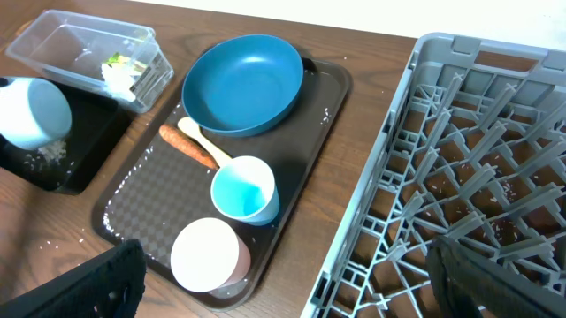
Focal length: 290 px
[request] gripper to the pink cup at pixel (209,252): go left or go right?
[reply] left
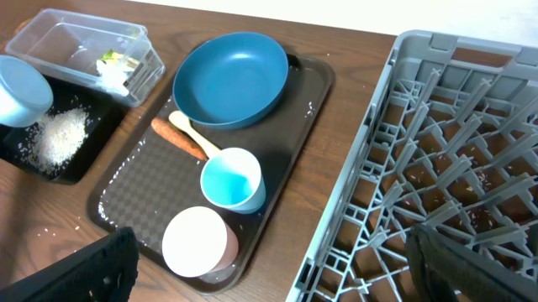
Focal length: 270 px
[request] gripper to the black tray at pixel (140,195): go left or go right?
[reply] left
